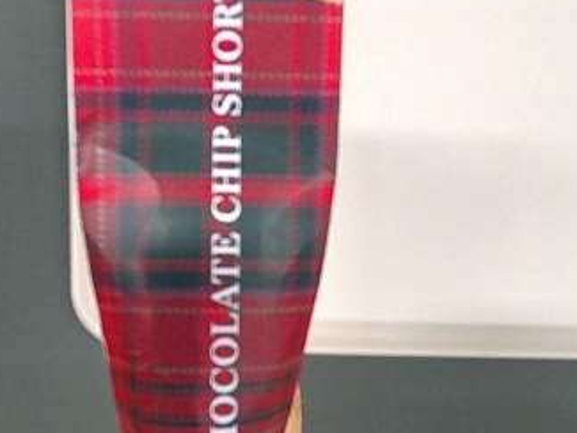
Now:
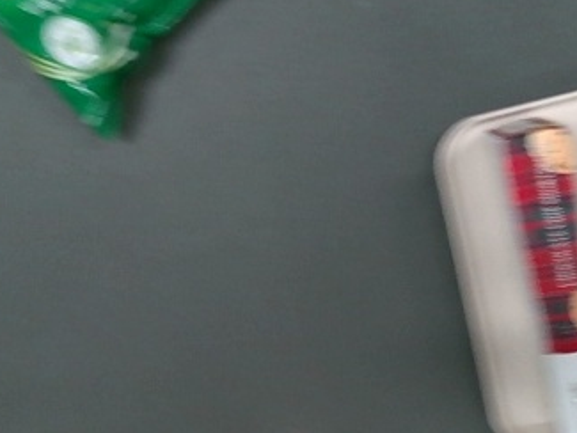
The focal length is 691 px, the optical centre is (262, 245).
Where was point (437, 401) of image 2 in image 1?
[5, 254]
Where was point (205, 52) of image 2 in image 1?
out of view
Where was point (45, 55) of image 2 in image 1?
out of view
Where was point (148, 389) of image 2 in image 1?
out of view
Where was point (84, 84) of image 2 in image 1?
out of view
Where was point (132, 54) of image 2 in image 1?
out of view
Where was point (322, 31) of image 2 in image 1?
out of view
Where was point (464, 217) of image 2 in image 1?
hidden
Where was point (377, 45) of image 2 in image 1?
out of view
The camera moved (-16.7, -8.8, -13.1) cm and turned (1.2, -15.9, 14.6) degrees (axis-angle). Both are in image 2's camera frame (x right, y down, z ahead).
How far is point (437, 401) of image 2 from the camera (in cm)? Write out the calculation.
Same point in image 1: (5, 254)
Lens distortion: small
Without the rotation = (5, 254) rotated by (-1.2, 15.9, -14.6) degrees = (217, 305)
Disparity in x = 217 − 437 = -220 px
Pixels from centre = 217 − 262 = -45 px
Depth = (focal length × move right − pixels from centre × move ahead) ÷ disparity = (691 × (-16.7) − (-45) × (-13.1)) ÷ (-220) = (-11539.7 − 589.5) ÷ (-220) = -12129.2 ÷ (-220) = 55.1 cm
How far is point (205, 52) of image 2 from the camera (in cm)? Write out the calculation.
Same point in image 1: out of view, so can't triangulate
Estimated depth ≈ 52.3 cm
